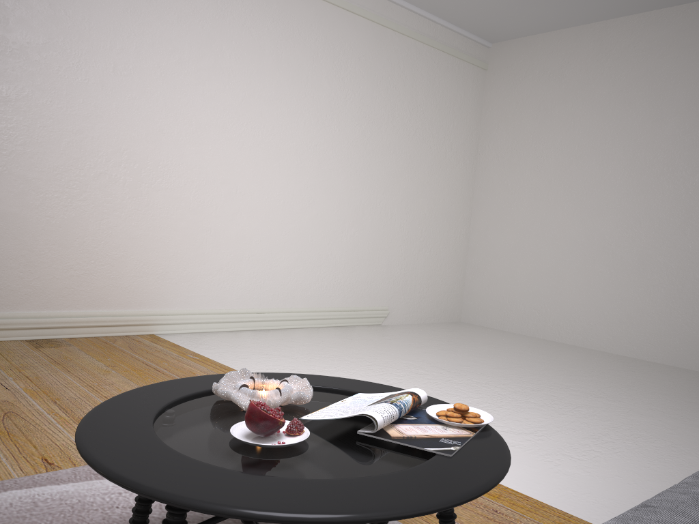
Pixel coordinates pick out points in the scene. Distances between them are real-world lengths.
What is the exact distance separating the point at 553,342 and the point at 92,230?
432 centimetres

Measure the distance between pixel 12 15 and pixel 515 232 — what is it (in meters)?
4.87

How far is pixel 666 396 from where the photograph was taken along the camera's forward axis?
4082mm

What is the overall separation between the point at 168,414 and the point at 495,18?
19.0 ft

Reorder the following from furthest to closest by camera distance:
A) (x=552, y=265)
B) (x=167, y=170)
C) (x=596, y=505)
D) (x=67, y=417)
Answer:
(x=552, y=265) > (x=167, y=170) > (x=67, y=417) > (x=596, y=505)

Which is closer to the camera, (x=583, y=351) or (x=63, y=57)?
(x=63, y=57)

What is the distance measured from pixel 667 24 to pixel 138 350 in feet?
17.2

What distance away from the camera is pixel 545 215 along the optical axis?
6317 millimetres

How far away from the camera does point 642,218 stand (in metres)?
5.59

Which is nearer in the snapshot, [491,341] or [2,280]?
[2,280]

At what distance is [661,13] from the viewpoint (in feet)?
18.2

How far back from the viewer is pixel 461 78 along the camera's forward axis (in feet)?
21.9

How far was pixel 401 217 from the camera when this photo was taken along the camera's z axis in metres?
6.23

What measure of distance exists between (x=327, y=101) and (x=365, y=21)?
2.96 feet

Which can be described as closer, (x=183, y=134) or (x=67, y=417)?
(x=67, y=417)

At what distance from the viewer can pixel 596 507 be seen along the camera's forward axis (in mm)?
2162

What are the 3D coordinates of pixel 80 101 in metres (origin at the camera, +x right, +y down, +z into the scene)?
(-1.96, -1.08, 4.04)

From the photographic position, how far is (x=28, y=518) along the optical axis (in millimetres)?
1683

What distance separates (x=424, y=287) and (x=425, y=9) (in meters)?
2.86

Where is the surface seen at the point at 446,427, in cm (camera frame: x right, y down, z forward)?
(17, 39, 143)

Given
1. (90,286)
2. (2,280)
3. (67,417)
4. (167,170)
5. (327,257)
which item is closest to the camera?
(67,417)

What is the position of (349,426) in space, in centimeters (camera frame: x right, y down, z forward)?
(-6, 38, 141)

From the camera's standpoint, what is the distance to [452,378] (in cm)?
404
